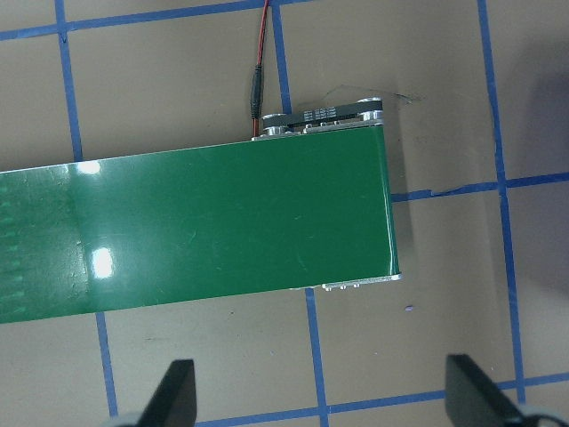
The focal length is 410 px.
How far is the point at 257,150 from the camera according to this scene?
407 mm

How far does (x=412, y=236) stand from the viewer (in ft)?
1.572

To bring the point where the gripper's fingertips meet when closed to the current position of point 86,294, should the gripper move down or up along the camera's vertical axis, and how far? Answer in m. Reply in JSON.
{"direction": "down", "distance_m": 0.024}

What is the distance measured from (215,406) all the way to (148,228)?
0.232 m

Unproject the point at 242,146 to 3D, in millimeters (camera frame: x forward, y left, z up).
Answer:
(407, 47, 64)

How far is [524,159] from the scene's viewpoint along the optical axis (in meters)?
0.478

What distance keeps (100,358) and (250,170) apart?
0.288 m

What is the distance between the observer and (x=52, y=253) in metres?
0.408

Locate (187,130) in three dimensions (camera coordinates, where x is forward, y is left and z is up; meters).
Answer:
(0.468, 0.117, 0.092)

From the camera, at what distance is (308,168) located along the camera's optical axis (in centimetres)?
40.9

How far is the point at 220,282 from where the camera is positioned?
1.349 ft

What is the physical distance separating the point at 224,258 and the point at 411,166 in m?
0.237

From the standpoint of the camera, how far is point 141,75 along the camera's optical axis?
0.465 metres

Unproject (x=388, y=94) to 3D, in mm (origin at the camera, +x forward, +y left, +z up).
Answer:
(471, -114, 133)

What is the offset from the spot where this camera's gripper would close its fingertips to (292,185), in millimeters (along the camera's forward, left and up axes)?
(250, 9, 85)

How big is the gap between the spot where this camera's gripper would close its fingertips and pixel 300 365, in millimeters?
345

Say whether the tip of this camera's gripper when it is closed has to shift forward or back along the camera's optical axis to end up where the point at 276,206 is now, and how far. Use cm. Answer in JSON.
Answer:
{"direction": "forward", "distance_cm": 25.1}

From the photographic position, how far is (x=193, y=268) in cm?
41.1

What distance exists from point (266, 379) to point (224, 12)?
0.425m

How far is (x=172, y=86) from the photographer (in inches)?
18.34

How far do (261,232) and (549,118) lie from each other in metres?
0.361

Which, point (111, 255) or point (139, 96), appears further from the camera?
point (139, 96)

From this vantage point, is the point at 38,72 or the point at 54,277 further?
the point at 38,72

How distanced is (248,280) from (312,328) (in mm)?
119

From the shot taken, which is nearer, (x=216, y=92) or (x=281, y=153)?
(x=281, y=153)
